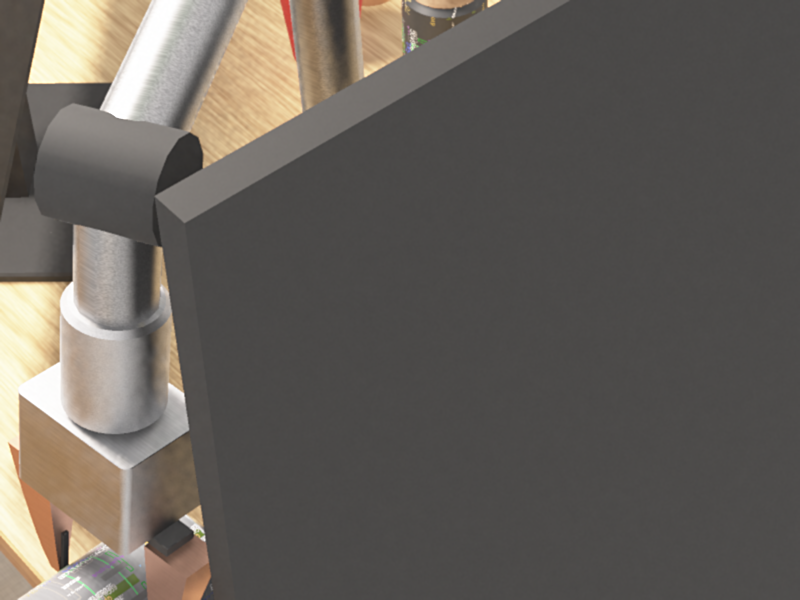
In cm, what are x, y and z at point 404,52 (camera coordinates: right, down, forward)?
(0.4, -19.4, 153.4)

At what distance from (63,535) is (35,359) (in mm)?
404

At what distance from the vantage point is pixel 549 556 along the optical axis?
116.3 cm

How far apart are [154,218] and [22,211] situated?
699mm

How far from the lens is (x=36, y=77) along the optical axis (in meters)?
1.630

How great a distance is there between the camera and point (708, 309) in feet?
3.666

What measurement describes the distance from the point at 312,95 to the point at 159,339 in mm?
301

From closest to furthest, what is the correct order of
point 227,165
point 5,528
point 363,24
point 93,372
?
point 227,165, point 93,372, point 5,528, point 363,24

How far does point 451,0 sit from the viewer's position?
4.828ft

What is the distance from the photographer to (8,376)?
1.406m

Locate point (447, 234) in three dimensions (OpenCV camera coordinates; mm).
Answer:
(22, -30, 890)

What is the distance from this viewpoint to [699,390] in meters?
1.172

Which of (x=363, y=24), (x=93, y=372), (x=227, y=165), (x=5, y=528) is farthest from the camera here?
(x=363, y=24)

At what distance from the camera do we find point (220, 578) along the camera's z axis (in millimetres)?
949

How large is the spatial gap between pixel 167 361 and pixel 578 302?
0.728 feet

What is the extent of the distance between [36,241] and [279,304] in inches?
27.20

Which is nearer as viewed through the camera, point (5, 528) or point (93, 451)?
point (93, 451)

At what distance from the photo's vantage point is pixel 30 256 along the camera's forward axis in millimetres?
1474

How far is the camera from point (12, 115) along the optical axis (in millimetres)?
1413

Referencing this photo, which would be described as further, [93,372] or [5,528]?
[5,528]

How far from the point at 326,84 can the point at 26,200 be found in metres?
0.445

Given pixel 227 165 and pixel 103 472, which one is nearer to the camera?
pixel 227 165

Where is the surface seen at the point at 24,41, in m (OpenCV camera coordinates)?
(-0.279, -0.192, 1.457)
